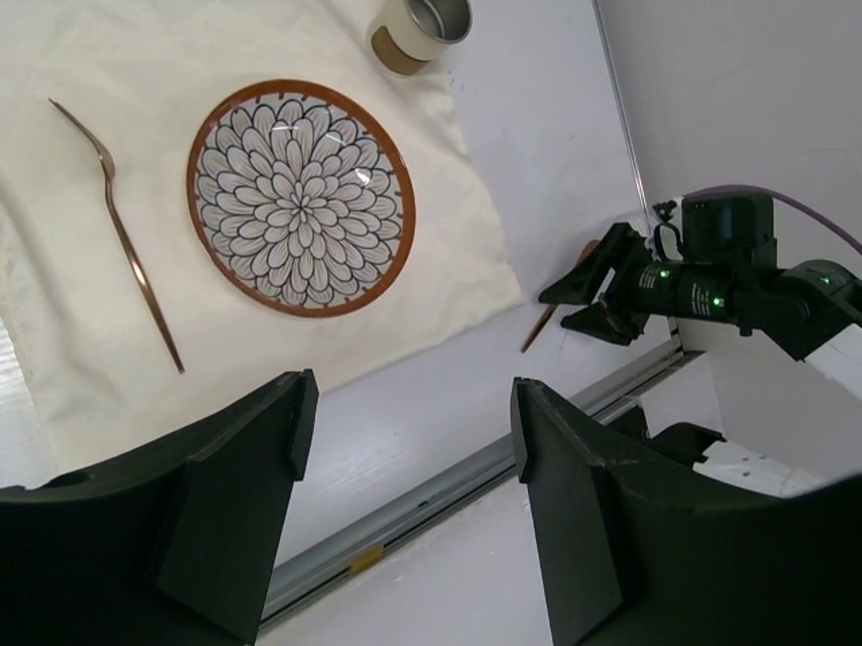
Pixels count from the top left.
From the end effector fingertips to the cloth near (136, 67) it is 0.409 m.
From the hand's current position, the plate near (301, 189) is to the left.
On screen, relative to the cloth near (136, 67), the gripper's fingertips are lower.
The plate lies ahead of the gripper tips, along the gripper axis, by 0.316 m.
